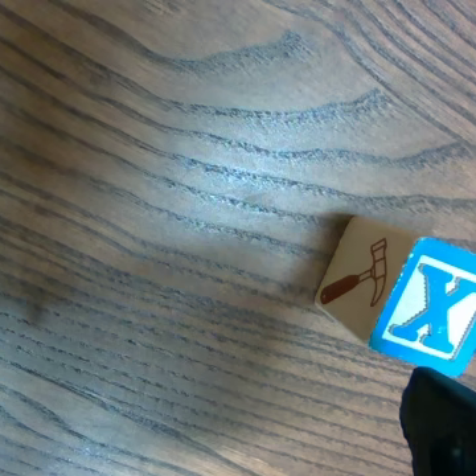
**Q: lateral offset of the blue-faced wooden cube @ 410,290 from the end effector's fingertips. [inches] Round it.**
Just about 2 inches right.

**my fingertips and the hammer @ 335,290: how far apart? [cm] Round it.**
Looks like 6 centimeters.

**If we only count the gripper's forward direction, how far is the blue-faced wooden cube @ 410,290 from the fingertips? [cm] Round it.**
Approximately 2 centimeters.

